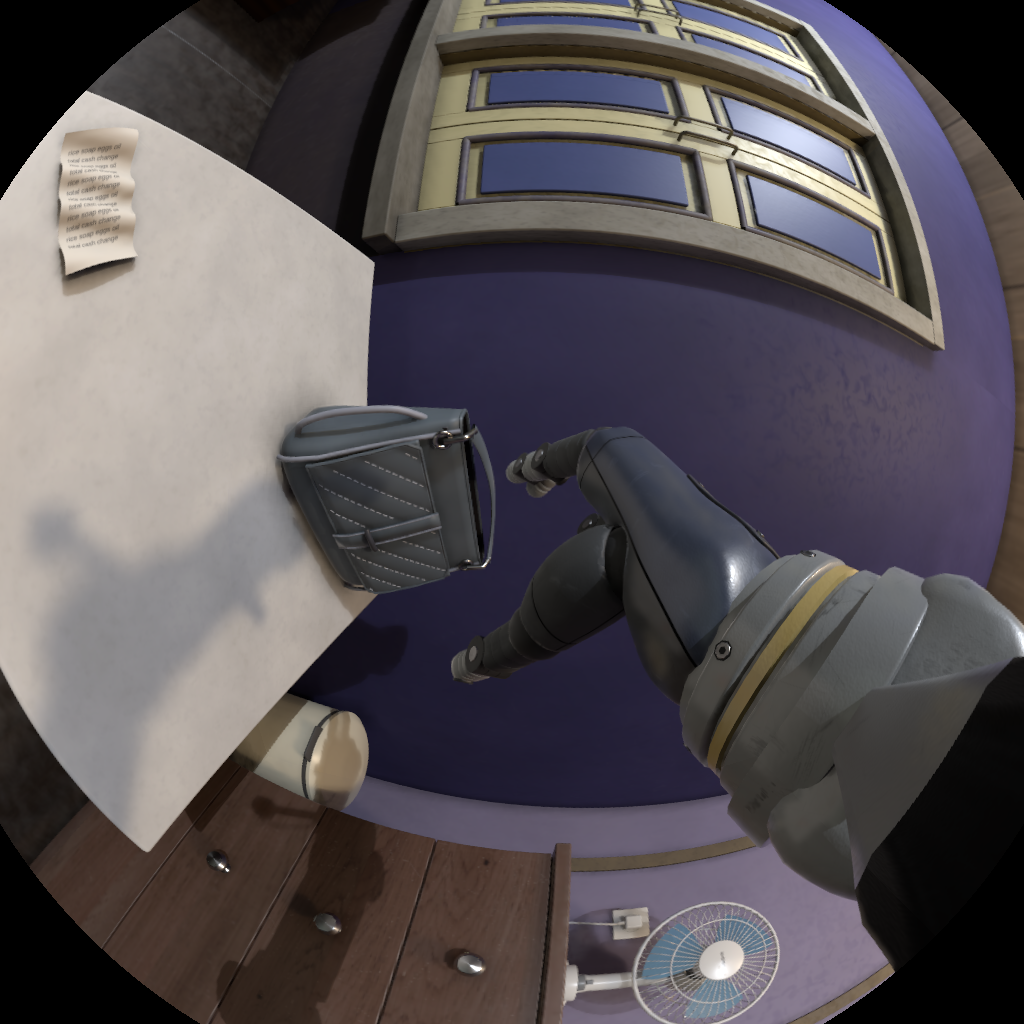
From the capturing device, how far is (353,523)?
0.326m

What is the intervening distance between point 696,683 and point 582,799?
3.323 ft

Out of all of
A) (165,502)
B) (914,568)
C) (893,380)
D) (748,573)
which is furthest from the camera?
(914,568)

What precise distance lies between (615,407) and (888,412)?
0.619 m

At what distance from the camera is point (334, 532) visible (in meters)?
0.338

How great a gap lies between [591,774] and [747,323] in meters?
1.004

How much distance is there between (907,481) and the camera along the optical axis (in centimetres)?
44.8

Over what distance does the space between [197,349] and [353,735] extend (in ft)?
2.430

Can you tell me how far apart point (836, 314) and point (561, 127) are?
627 millimetres

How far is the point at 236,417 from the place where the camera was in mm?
229

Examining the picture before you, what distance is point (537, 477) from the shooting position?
7.50 inches

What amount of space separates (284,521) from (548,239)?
1.740 ft

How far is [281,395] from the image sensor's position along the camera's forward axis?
0.282 meters

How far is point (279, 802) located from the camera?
345mm

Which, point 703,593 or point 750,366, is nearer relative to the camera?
point 703,593

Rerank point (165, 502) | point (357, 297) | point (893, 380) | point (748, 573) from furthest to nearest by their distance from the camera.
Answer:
point (893, 380)
point (357, 297)
point (165, 502)
point (748, 573)

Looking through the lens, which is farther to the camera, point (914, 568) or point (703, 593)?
point (914, 568)

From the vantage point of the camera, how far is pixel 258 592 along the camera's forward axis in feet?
0.873

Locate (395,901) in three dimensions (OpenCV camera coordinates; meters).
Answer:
(-0.144, 0.481, 0.240)

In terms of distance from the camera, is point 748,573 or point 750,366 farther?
point 750,366

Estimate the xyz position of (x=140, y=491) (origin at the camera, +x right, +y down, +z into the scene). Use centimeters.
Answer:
(-23.8, -1.3, 14.3)

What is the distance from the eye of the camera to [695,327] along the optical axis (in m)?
0.460

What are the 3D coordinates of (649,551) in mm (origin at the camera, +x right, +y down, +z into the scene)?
(33, 10, 83)
